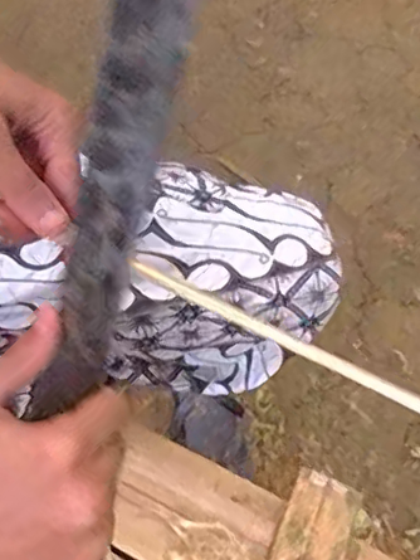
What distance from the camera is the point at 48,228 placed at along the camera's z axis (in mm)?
320

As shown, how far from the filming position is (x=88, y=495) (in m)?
0.296

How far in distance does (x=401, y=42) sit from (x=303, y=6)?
0.684 feet

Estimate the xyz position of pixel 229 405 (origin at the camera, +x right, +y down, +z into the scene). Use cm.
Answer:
(2.7, 17.8, 102.0)

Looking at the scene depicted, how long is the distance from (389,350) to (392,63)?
58.0 cm

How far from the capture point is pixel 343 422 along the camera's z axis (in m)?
1.056

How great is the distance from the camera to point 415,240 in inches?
47.10

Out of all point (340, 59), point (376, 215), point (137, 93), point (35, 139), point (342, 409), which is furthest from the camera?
point (340, 59)

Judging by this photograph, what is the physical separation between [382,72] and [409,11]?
0.177m

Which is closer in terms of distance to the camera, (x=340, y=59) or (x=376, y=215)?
(x=376, y=215)

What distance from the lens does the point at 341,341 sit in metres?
1.114

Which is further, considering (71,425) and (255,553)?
(255,553)

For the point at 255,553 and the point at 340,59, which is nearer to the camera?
the point at 255,553

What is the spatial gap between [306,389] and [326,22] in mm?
762

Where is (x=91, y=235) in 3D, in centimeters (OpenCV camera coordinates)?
(-5.2, -1.9, 30.5)

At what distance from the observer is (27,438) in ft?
0.987

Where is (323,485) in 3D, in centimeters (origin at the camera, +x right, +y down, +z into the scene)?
(7.8, 14.0, 50.3)

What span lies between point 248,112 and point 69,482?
41.56 inches

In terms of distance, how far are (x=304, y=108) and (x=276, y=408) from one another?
0.555m

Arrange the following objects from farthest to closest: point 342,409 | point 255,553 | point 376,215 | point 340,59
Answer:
point 340,59, point 376,215, point 342,409, point 255,553

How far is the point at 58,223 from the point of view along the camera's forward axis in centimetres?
32.2

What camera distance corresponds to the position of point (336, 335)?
1117 mm

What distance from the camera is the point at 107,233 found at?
1.004 feet
